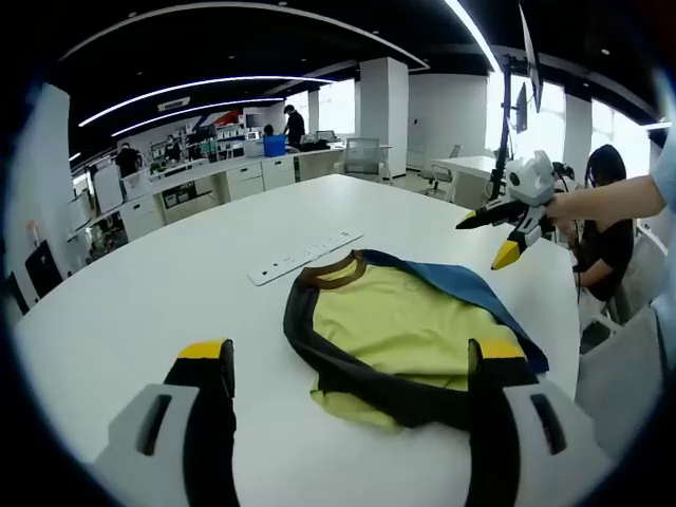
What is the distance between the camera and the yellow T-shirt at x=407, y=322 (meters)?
0.313m
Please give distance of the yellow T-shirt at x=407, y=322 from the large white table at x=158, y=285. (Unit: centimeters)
53.6cm
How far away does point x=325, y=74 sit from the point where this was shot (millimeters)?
4545mm
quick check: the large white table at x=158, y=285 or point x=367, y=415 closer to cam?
Point x=367, y=415
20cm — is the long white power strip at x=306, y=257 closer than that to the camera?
No
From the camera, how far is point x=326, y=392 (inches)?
8.7in
